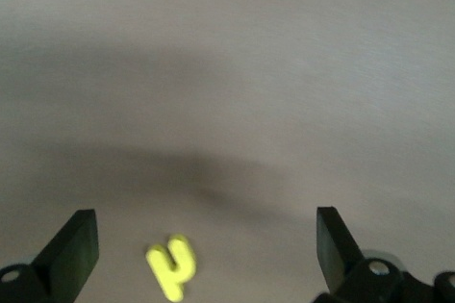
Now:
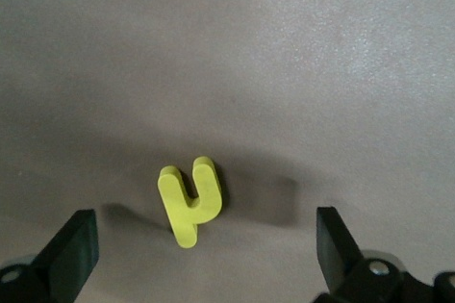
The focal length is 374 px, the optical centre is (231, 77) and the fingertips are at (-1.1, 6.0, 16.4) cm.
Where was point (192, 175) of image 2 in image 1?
[170, 248]
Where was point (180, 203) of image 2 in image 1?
[165, 269]
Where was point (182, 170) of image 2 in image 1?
[164, 245]
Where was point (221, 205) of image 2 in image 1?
[196, 266]
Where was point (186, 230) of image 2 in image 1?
[173, 288]
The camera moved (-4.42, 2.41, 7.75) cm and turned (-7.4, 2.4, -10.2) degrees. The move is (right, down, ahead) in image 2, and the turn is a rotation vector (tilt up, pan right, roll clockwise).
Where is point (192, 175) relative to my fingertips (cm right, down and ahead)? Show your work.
Same point in image 1: (170, 248)
Lens distortion: small
Corrected for the turn = (170, 248) rotated by (7.4, -2.4, 10.2) degrees = (133, 180)
Parallax in x = 133 - 192 = -59 px
Pixels from centre = 133 - 231 = -98 px
Depth = (focal length × move right - pixels from centre × move ahead) / parallax = (374 × (-4.42) - (-98) × 7.75) / (-59) = (-1653.08 - (-759.5)) / (-59) = -893.58 / (-59) = 15.1 cm
Right of the camera = (x - centre x) × depth / focal length = (192 - 231) × 15.1 / 374 = -1.6 cm
Down from the camera = (y - centre y) × depth / focal length = (175 - 77) × 15.1 / 374 = 4.0 cm
From the fingertips = (right, down, depth) - fingertips = (-1.6, 4.0, 15.1) - (-1.1, 6.0, 16.4) = (-0.5, -2.0, -1.3) cm
Would the fingertips close on that exact spot? no
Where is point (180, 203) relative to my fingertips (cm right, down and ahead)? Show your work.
Same point in image 1: (165, 269)
Lens distortion: small
Corrected for the turn = (165, 269) rotated by (7.4, -2.4, 10.2) degrees = (125, 198)
Parallax in x = 125 - 180 = -55 px
Pixels from centre = 125 - 231 = -106 px
Depth = (focal length × move right - pixels from centre × move ahead) / parallax = (374 × (-4.42) - (-106) × 7.75) / (-55) = (-1653.08 - (-821.5)) / (-55) = -831.58 / (-55) = 15.1 cm
Right of the camera = (x - centre x) × depth / focal length = (180 - 231) × 15.1 / 374 = -2.1 cm
Down from the camera = (y - centre y) × depth / focal length = (203 - 77) × 15.1 / 374 = 5.1 cm
From the fingertips = (right, down, depth) - fingertips = (-2.1, 5.1, 15.1) - (-1.1, 6.0, 16.4) = (-1.0, -0.9, -1.3) cm
Would the fingertips close on that exact spot? maybe
